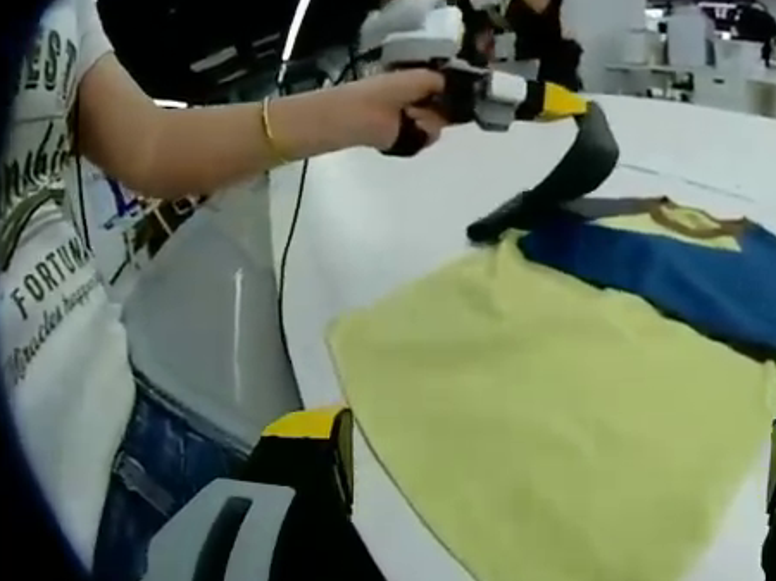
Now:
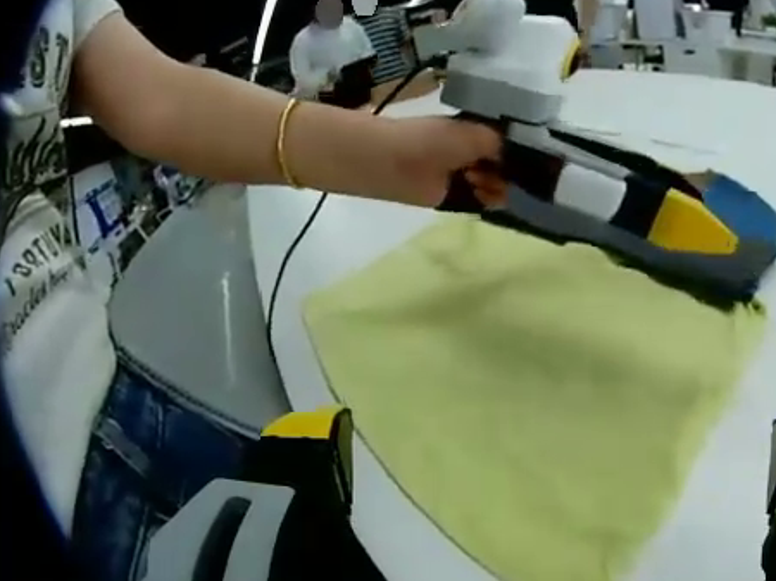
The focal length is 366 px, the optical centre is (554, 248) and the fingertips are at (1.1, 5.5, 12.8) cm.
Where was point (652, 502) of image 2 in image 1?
[680, 549]
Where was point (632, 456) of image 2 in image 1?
[663, 505]
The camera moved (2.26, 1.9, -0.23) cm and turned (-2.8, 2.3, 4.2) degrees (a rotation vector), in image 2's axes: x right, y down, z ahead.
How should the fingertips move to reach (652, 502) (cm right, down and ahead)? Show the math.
Same point in image 1: (680, 549)
Lens distortion: too large to triangulate
Depth ≈ 14.8 cm
Right of the camera ≈ 5.0 cm
Down from the camera ≈ 12.9 cm
Offset = (right, down, depth) − fingertips = (5.0, 12.9, 14.8) − (1.1, 5.5, 12.8) = (3.9, 7.4, 2.0) cm
Between the fingers? no
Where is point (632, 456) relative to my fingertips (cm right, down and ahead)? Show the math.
Same point in image 1: (663, 505)
Lens distortion: too large to triangulate
Depth ≈ 17.2 cm
Right of the camera ≈ 4.2 cm
Down from the camera ≈ 11.2 cm
Offset = (right, down, depth) − fingertips = (4.2, 11.2, 17.2) − (1.1, 5.5, 12.8) = (3.1, 5.7, 4.4) cm
Between the fingers? no
